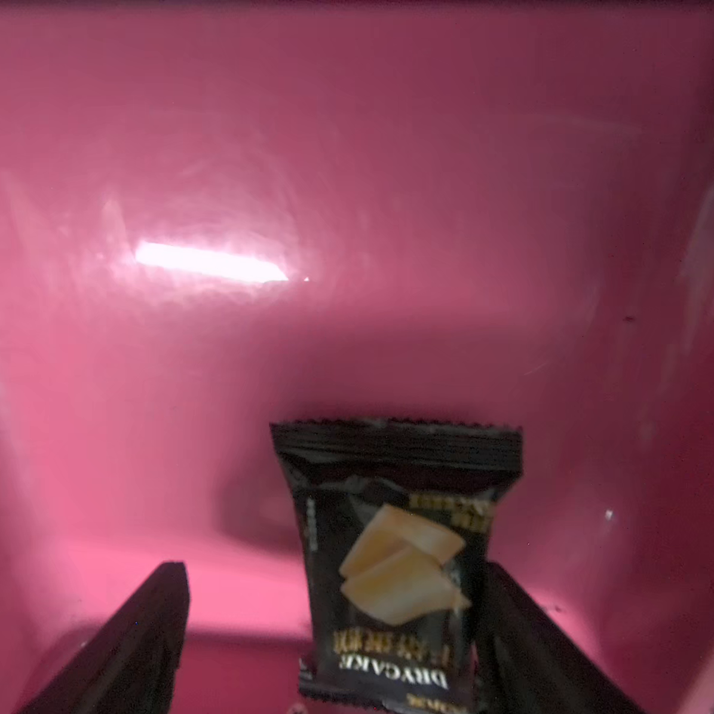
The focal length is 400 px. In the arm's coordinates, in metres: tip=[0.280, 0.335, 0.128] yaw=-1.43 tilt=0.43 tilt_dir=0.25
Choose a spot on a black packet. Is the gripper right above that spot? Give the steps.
Black packet: pixel (396, 547)
Going straight down, the gripper lands at: (328, 582)
Offset right in the picture ≈ 0.014 m
Offset up in the picture ≈ 0.014 m
Picture right, in the arm's axes = (cos(yaw), sin(yaw)) = (cos(-1.43), sin(-1.43)) = (0.140, -0.990)
Picture up, in the arm's axes = (-sin(yaw), cos(yaw)) = (0.990, 0.140)
Move = offset right × picture right + offset up × picture up = 0.014 × (0.140, -0.990) + 0.014 × (0.990, 0.140) = (0.016, -0.012) m
New position = tip + move = (0.280, 0.335) + (0.016, -0.012) = (0.296, 0.323) m
Distance to move = √(0.016² + (-0.012)²) = 0.02000 m
Lined up (within 0.02 m)? 0.02000 ≥ 0.02, so no
